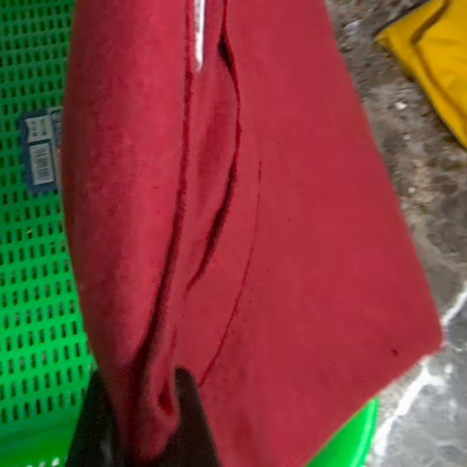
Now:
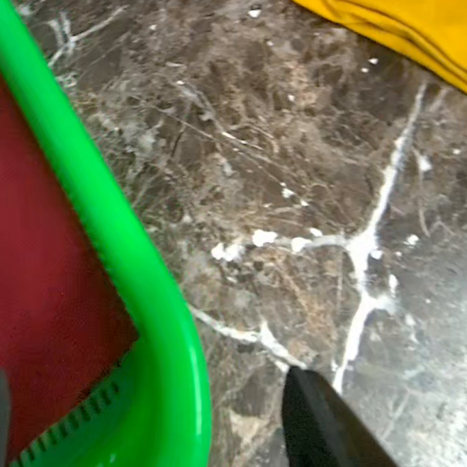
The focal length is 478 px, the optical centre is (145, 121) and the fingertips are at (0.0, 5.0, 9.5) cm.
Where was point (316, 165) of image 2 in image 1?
[415, 253]
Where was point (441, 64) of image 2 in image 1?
out of view
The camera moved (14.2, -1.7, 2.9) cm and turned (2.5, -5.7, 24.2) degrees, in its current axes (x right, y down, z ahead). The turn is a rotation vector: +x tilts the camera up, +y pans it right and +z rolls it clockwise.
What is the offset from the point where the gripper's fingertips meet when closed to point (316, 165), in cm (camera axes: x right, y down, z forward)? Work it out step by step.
In image 1: (415, 253)
Lens distortion: small
Corrected for the turn = (415, 253) rotated by (-2.5, 5.7, -24.2) degrees = (521, 142)
Shift in x = 521 - 316 = 205 px
Pixels from centre = 521 - 145 = 376 px
Depth = (focal length * move right - pixels from centre * move ahead) / shift = (478 * 14.2 - 376 * 2.9) / 205 = (6787.6 - 1090.4) / 205 = 5697.2 / 205 = 27.8 cm
Right of the camera ~ 10.0 cm
Down from the camera ~ 2.4 cm
Offset = (right, down, depth) - fingertips = (10.0, 2.4, 27.8) - (0.0, 5.0, 9.5) = (10.0, -2.6, 18.3) cm
Between the fingers? no
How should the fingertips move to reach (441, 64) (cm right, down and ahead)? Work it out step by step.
In image 1: out of view, so can't triangulate
Depth ~ 27.9 cm
Right of the camera ~ 17.4 cm
Down from the camera ~ -3.1 cm
Offset = (right, down, depth) - fingertips = (17.4, -3.1, 27.9) - (0.0, 5.0, 9.5) = (17.4, -8.1, 18.4) cm
Between the fingers? no
